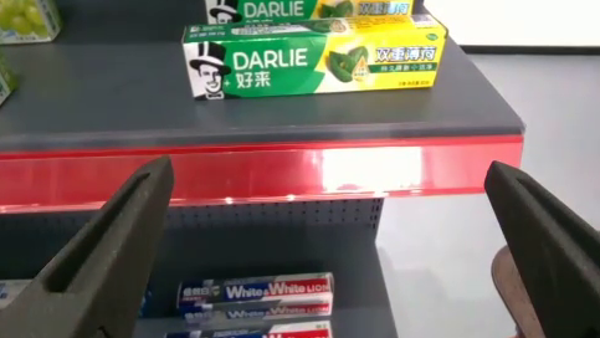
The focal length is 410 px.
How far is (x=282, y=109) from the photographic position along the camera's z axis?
0.290 meters

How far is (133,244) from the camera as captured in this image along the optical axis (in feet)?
0.307

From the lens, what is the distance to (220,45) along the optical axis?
10.97 inches

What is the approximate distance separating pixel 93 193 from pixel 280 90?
147 millimetres

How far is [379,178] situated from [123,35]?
298 millimetres

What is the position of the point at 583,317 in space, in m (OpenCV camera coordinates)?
(0.057, 0.030, 0.079)

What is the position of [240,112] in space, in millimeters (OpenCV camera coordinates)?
(-42, -40, 289)

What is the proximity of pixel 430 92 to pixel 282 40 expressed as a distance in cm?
11.6

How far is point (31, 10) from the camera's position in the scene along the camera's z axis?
1.256 feet

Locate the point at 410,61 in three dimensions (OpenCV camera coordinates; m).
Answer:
(0.080, -0.078, 0.297)

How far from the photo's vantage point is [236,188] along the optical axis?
277 mm

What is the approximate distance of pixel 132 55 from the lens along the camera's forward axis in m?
0.372

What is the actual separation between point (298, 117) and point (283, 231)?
44.8 centimetres

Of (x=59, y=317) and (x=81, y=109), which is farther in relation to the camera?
(x=81, y=109)

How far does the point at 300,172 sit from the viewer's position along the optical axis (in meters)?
0.275

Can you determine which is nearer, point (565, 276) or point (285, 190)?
point (565, 276)

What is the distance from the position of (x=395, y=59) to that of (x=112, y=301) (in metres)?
0.261

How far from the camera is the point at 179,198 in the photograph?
0.914 feet

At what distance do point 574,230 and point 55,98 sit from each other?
33.8cm

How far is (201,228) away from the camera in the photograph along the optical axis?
71.2 centimetres

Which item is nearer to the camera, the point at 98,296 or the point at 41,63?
the point at 98,296
